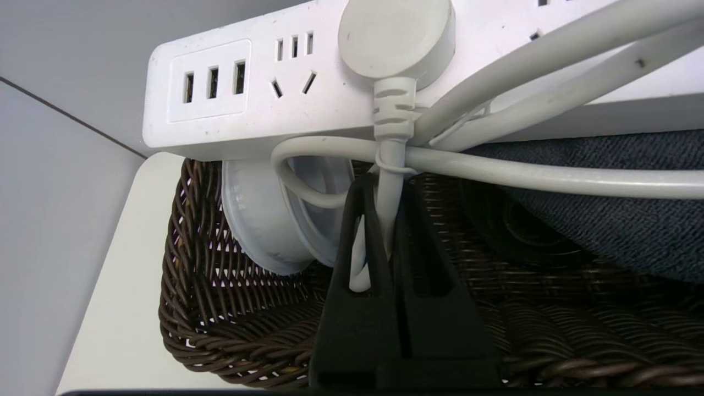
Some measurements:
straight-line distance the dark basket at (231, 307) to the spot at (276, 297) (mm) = 34
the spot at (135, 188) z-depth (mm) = 406
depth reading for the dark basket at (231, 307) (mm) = 200
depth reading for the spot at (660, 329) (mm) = 150
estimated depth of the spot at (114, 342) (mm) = 325
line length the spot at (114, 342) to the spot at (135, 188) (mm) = 168
